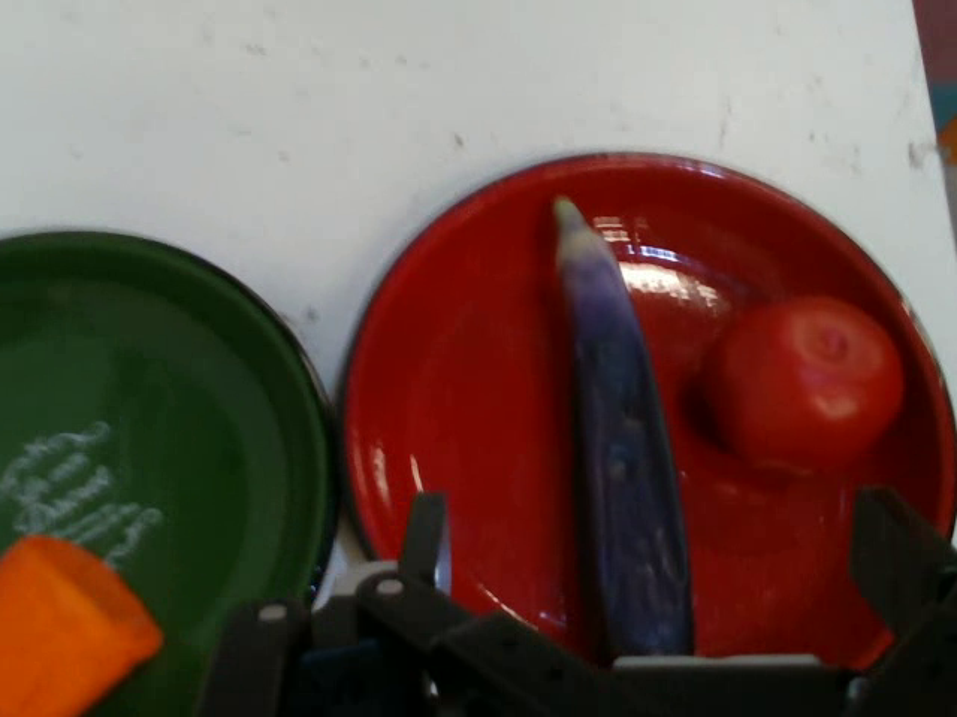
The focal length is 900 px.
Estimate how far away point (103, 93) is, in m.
0.437
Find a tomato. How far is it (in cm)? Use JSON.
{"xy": [808, 380], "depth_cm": 34.2}
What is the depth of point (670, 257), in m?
0.415
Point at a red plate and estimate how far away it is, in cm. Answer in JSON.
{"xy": [450, 405], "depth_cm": 38.5}
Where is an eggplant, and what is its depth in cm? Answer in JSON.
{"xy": [627, 495], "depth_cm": 34.4}
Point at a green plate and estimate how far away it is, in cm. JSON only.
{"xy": [148, 374], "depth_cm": 37.8}
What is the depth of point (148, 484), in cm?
36.5
